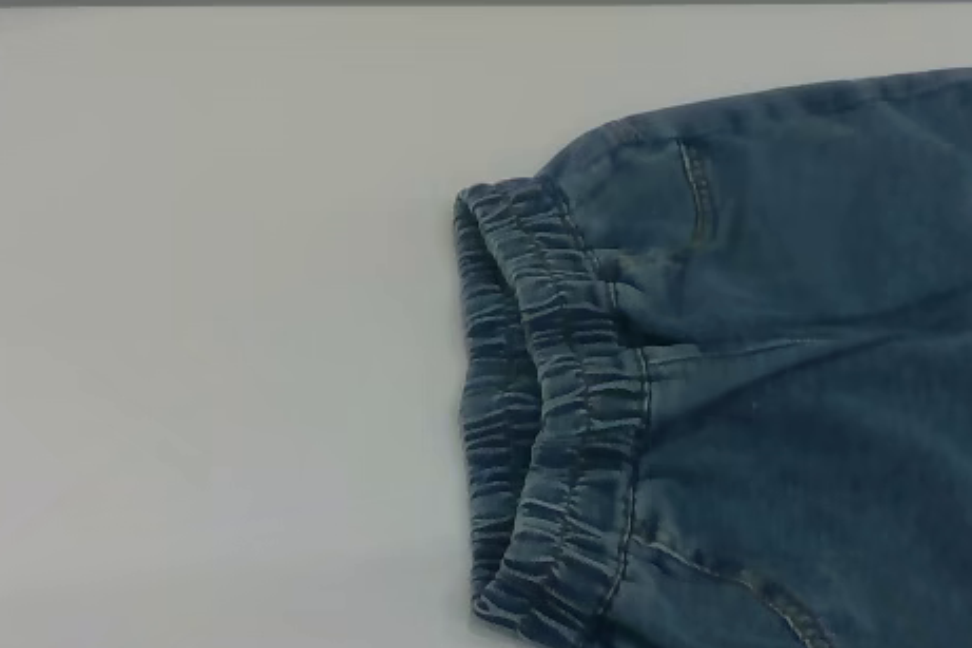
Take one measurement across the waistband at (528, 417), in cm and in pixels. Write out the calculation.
True size ≈ 7.5 cm
Edges: (462, 420), (645, 414)
Apparent size = sqrt((645 - 462)^2 + (420 - 414)^2) = 183 px
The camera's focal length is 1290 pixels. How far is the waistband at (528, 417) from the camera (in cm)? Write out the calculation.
Depth = focal length * true size / apparent size = 1290 * 7.5 / 183 = 52.9 cm
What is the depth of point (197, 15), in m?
0.67
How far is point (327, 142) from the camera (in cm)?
62.0
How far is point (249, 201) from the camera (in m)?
0.59
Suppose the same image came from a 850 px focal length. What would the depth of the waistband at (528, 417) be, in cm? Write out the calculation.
Depth = focal length * true size / apparent size = 850 * 7.5 / 183 = 34.8 cm
